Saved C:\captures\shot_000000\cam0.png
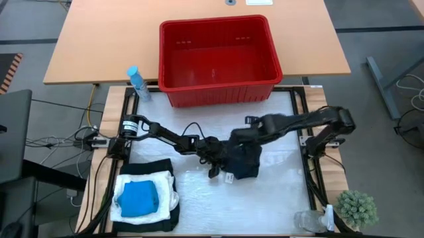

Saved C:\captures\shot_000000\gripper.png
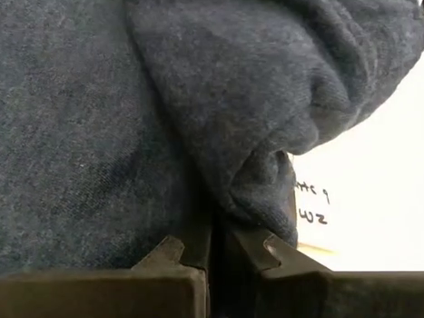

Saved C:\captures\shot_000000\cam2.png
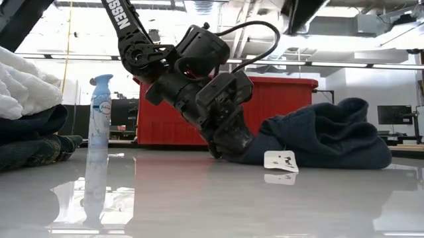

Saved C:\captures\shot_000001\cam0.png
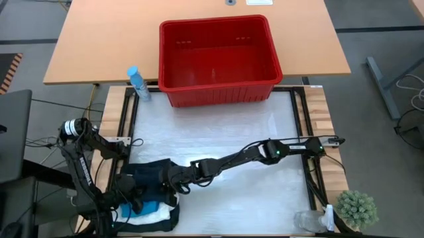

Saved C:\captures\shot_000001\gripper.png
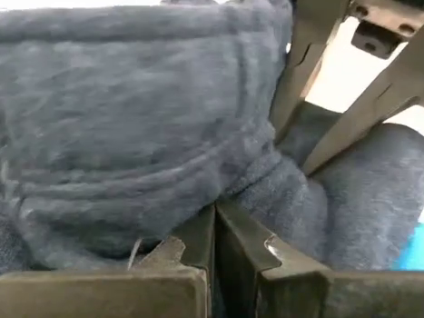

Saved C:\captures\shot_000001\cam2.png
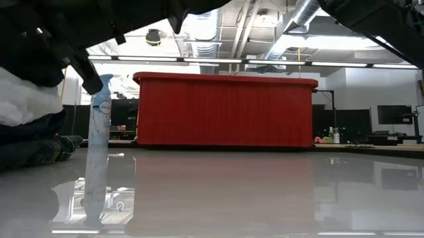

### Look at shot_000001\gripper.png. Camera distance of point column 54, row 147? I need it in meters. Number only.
0.089

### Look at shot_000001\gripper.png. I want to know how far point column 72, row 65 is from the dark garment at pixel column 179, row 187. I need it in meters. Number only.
0.051

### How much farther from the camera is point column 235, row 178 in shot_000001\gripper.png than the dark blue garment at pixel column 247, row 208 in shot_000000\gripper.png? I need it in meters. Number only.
0.022

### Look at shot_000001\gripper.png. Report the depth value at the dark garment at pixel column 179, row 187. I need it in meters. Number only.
0.096

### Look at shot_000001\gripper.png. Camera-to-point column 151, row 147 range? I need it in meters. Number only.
0.092

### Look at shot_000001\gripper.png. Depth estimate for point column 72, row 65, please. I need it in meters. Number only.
0.086

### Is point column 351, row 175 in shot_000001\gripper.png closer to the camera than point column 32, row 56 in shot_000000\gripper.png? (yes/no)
No.

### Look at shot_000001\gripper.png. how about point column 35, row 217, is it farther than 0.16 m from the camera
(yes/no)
No.

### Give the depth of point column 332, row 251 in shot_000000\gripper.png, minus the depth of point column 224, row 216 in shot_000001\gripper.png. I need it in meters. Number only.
0.051

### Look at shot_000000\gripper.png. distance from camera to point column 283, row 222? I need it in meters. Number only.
0.082

